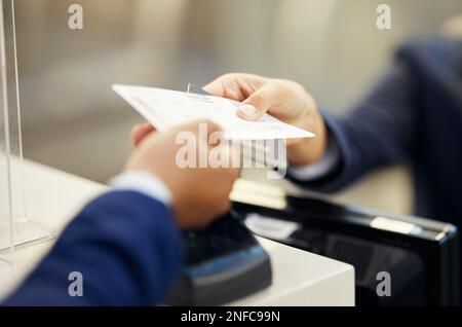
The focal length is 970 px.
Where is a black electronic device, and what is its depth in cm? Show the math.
Position in the image: (376, 248)
Edges: (236, 203), (460, 277)
Apparent size = √((460 − 236)² + (277 − 203)²) = 236 px
Actual size ≈ 30.0 cm
Distance from the camera = focal length × actual size ÷ apparent size = 970 × 30.0 ÷ 236 = 123.3 cm
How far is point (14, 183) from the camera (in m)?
1.19
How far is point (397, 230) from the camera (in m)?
1.23
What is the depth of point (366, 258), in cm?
122.4
